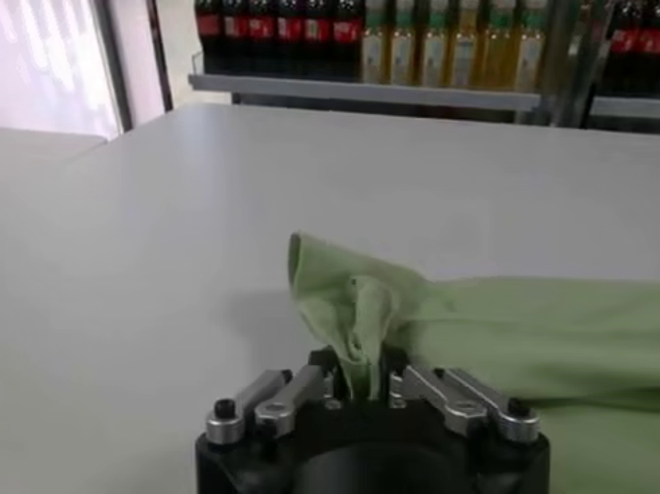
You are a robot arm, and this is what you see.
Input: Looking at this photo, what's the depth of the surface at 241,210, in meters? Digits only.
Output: 0.391
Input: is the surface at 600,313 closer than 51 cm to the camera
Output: yes
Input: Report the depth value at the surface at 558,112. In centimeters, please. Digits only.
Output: 98.3
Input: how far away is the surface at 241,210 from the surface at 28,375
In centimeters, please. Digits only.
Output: 20.5
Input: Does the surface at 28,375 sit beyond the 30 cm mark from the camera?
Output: no
